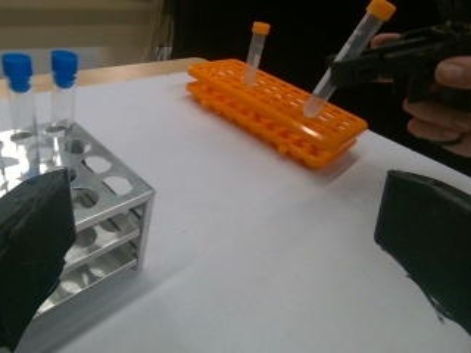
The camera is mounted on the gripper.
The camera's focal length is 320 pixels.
**If a radar at the camera scanned the scene, which of the orange-capped tube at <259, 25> or the blue cap at <16, 61> would give the shorter echo delay?
Options: the orange-capped tube | the blue cap**
the blue cap

**Which way would a fan aimed from the blue cap at <16, 61> at the orange-capped tube push the air, right or left as seen by the camera?
Options: right | left**
right

**Would pushing the orange-capped tube toward the blue cap at <16, 61> send it rightward in this image?
Options: no | yes**
no

**For which would a laser rangefinder at the camera measure a longer light flight time: the blue cap at <16, 61> or the orange-capped tube?
Options: the blue cap | the orange-capped tube**
the orange-capped tube

